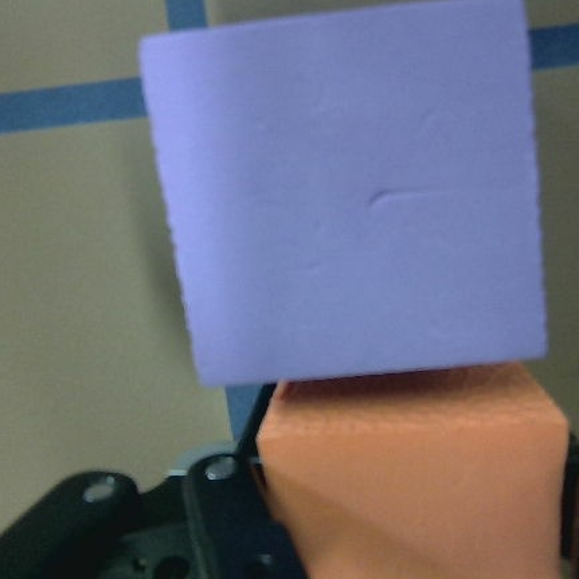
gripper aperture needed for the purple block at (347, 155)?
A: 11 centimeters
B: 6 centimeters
B: 6 centimeters

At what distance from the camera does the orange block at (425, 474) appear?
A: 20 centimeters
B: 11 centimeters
B: 11 centimeters

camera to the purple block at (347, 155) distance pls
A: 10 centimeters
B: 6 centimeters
A: 10 centimeters

